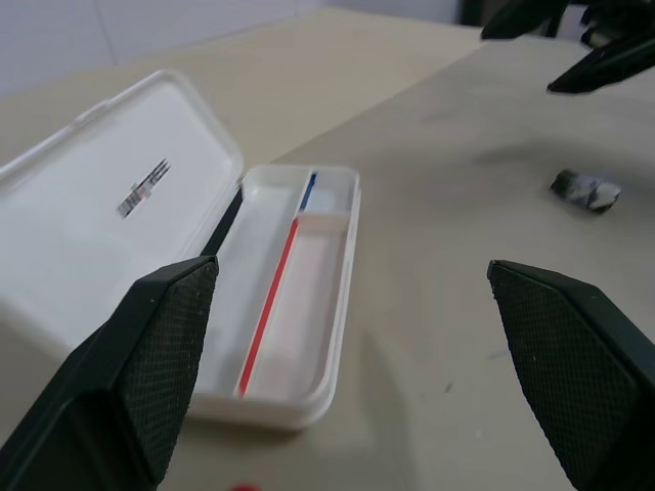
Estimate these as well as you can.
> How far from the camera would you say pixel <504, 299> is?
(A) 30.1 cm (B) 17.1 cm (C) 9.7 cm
(C) 9.7 cm
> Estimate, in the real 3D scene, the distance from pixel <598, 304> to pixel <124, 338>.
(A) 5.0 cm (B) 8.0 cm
(B) 8.0 cm
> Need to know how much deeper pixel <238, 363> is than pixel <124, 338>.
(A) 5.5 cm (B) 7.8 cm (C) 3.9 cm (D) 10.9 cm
(D) 10.9 cm
